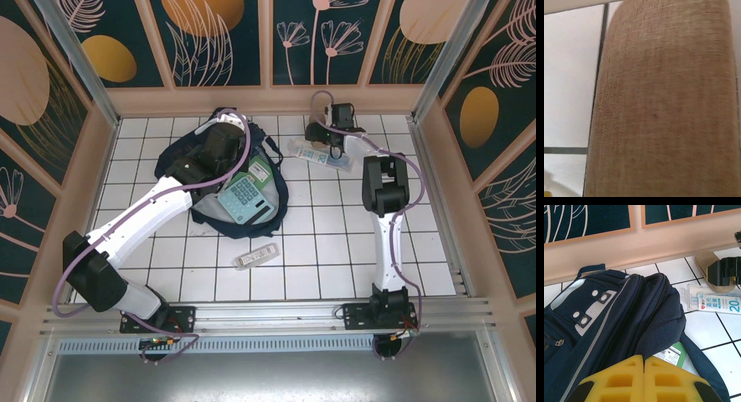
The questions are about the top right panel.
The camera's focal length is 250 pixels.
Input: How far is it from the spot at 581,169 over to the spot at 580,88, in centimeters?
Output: About 4.9 cm, straight-line.
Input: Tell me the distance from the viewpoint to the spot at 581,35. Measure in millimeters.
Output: Looks like 170 mm.
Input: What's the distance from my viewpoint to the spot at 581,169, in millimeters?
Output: Its depth is about 138 mm.
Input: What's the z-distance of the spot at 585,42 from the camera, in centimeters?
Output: Depth: 16.6 cm.
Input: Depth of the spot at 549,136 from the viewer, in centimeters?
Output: 15.2 cm.
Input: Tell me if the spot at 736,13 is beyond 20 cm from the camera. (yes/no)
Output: no
